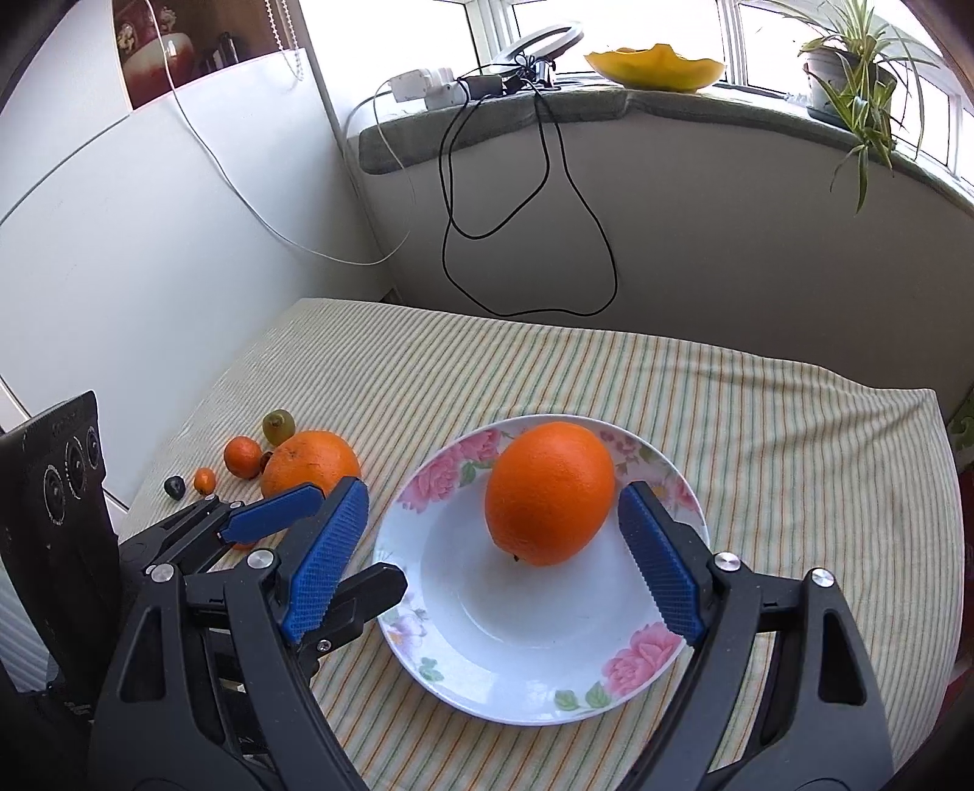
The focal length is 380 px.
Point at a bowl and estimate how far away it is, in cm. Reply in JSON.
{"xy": [487, 633], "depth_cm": 16.9}
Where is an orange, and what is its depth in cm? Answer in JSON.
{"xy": [548, 493], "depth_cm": 16.5}
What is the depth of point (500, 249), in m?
0.54
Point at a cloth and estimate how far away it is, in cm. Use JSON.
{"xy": [761, 439], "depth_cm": 21.1}
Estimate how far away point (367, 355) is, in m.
0.37
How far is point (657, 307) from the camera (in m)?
0.50
